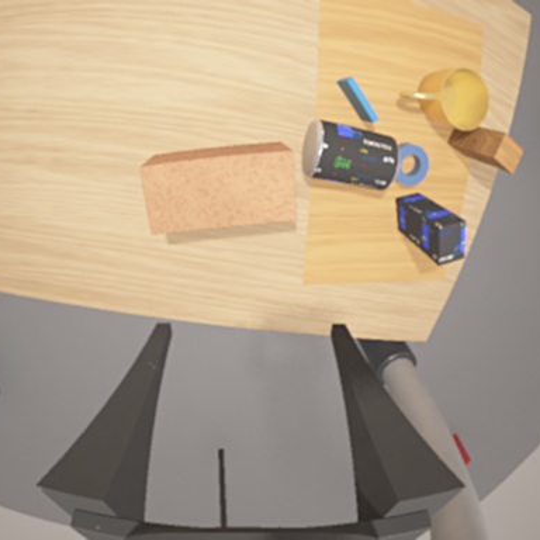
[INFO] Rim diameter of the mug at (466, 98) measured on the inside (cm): 8.1
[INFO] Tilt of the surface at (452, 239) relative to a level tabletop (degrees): 0
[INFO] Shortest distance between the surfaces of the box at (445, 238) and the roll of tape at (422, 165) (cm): 1.9
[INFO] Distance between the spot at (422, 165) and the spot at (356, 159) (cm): 13.8
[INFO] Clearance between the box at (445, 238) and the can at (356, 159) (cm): 4.8
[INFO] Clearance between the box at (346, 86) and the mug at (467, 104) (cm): 4.5
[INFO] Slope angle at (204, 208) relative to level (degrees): 0
